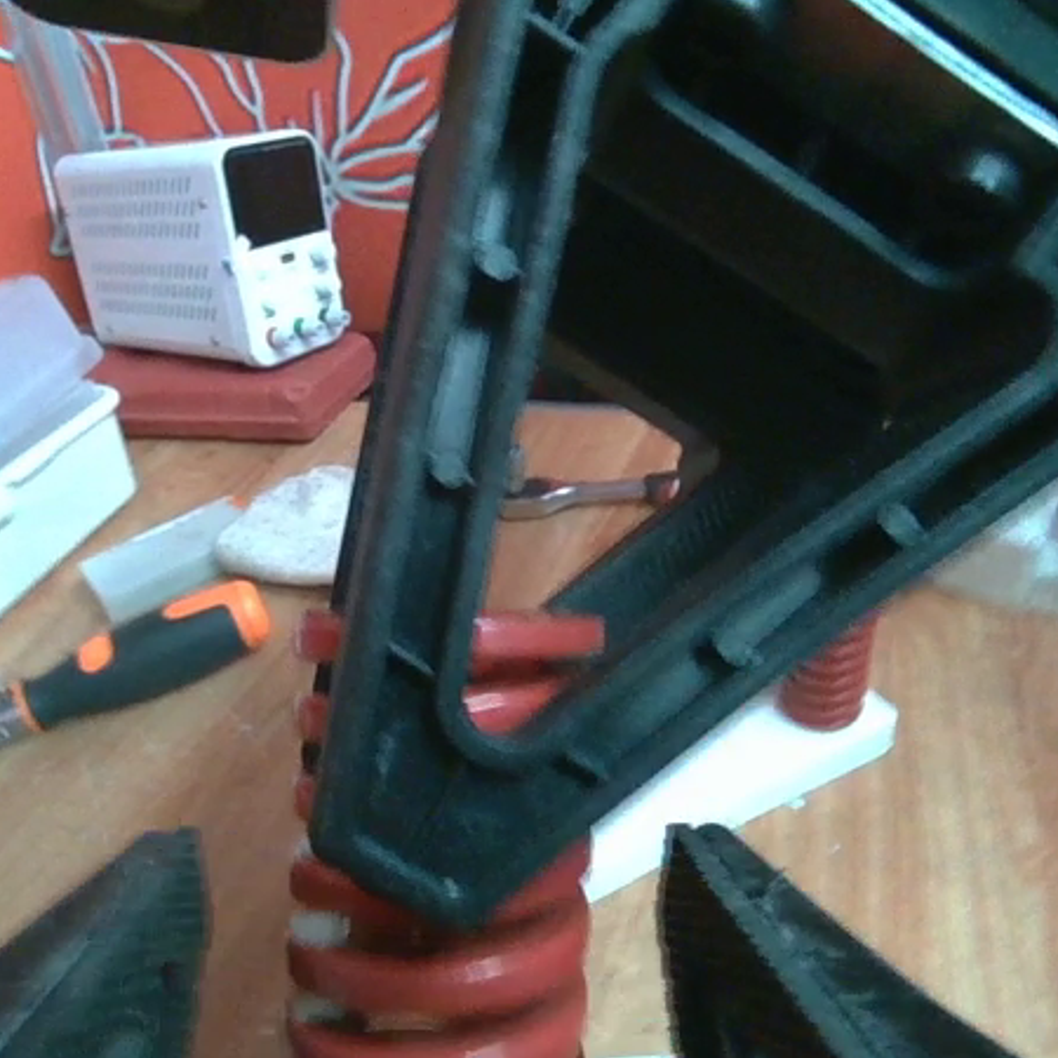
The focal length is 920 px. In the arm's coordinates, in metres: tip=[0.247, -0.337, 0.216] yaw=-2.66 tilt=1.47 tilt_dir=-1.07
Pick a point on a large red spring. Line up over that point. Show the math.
Large red spring: at (410, 1005)
Going straight down, the gripper lands: below the picture
Gap right in the picture ≈ 0.000 m
Gap up in the picture ≈ -0.020 m (as if seen from straight overhead; perspective puts the point's pixel above the landing spot)
Picture right, in the arm's axes = (cos(yaw), sin(yaw)) = (cos(-2.66), sin(-2.66)) = (-0.886, -0.463)
Picture up, in the arm's axes = (-sin(yaw), cos(yaw)) = (0.463, -0.886)
Move = gap right × picture right + gap up × picture up = 0.000 × (-0.886, -0.463) + (-0.020) × (0.463, -0.886) = (-0.009, 0.018) m
Goal = tip + move = (0.247, -0.337) + (-0.009, 0.018) = (0.238, -0.319) m
Distance to move = √((-0.009)² + 0.018²) = 0.02012 m
Lined up before moving (within 0.02 m)? 0.02012 ≥ 0.02, so no
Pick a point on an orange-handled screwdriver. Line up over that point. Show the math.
Orange-handled screwdriver: at (168, 650)
Going straight down, the gripper lands: below the picture
Gap right in the picture ≈ -0.152 m
Gap up in the picture ≈ 0.268 m
Picture right, in the arm's axes = (cos(yaw), sin(yaw)) = (cos(-2.66), sin(-2.66)) = (-0.886, -0.463)
Picture up, in the arm's axes = (-sin(yaw), cos(yaw)) = (0.463, -0.886)
Move = gap right × picture right + gap up × picture up = -0.152 × (-0.886, -0.463) + 0.268 × (0.463, -0.886) = (0.259, -0.167) m
Goal = tip + move = (0.247, -0.337) + (0.259, -0.167) = (0.506, -0.504) m
Distance to move = √(0.259² + (-0.167)²) = 0.308 m
Lined up before moving (within 0.02 m)? 0.308 ≥ 0.02, so no
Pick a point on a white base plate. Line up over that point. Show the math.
White base plate: at (760, 762)
Going straight down, the gripper lands: below the picture
Gap right in the picture ≈ 0.087 m
Gap up in the picture ≈ 0.177 m
Picture right, in the arm's axes = (cos(yaw), sin(yaw)) = (cos(-2.66), sin(-2.66)) = (-0.886, -0.463)
Picture up, in the arm's axes = (-sin(yaw), cos(yaw)) = (0.463, -0.886)
Move = gap right × picture right + gap up × picture up = 0.087 × (-0.886, -0.463) + 0.177 × (0.463, -0.886) = (0.005, -0.197) m
Goal = tip + move = (0.247, -0.337) + (0.005, -0.197) = (0.252, -0.534) m
Distance to move = √(0.005² + (-0.197)²) = 0.197 m
Lined up before moving (within 0.02 m)? 0.197 ≥ 0.02, so no
